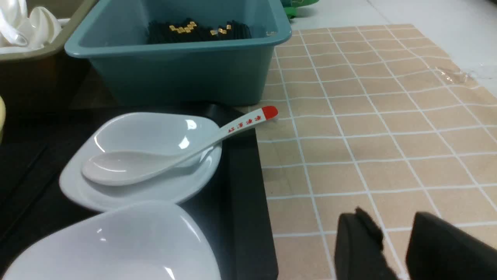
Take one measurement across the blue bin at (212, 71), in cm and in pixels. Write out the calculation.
Actual size ≈ 19.5 cm
Opposite edges: (67, 52), (272, 52)
Size in pixels = 272 - 67 = 205 px
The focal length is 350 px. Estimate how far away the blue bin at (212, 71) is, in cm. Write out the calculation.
Depth = focal length · actual size / size in pixels = 350 · 19.5 / 205 = 33.3 cm
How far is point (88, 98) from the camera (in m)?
0.435
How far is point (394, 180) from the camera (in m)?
0.313
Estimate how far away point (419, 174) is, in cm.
31.8
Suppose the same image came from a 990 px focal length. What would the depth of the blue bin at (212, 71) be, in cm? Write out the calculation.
Depth = focal length · actual size / size in pixels = 990 · 19.5 / 205 = 94.2 cm
